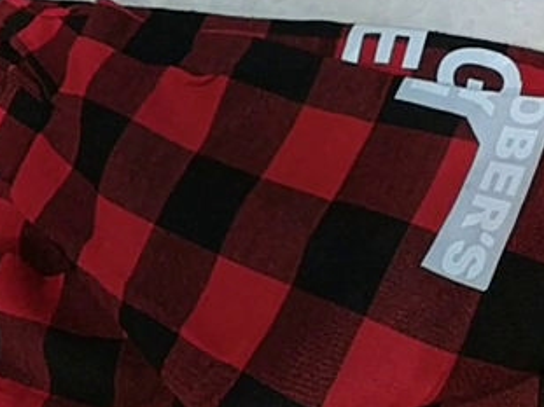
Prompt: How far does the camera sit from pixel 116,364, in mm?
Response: 267 mm

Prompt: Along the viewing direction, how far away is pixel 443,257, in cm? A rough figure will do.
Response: 20 cm

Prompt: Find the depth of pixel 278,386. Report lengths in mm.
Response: 214 mm

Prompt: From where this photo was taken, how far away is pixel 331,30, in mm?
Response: 268 mm

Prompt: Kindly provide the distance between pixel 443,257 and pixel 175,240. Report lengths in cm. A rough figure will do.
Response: 12 cm

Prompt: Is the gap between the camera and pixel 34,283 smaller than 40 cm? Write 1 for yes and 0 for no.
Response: 1

